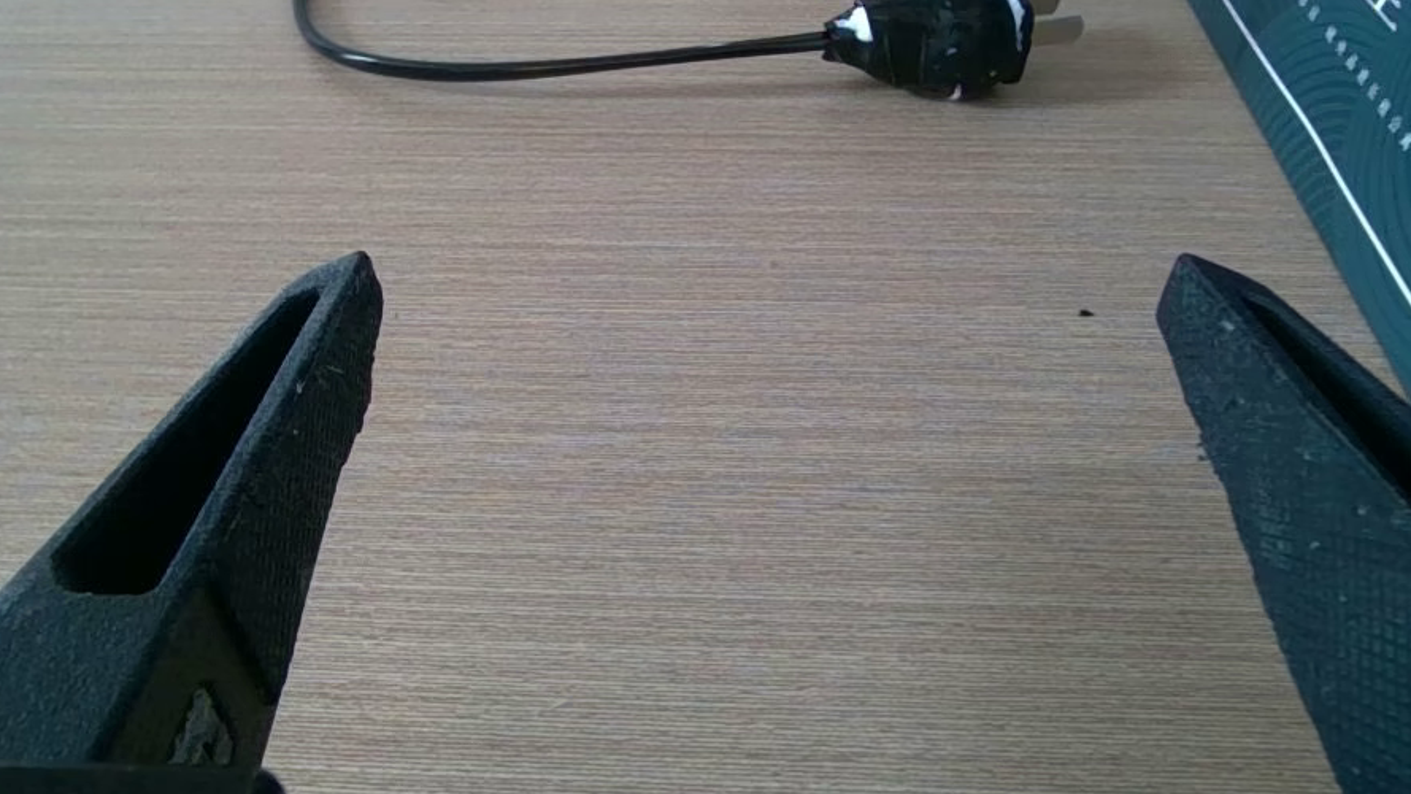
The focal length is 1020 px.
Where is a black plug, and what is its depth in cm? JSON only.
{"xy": [937, 34], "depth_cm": 22.3}
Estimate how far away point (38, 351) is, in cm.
19.4
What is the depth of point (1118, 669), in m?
0.142
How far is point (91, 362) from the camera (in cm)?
19.2
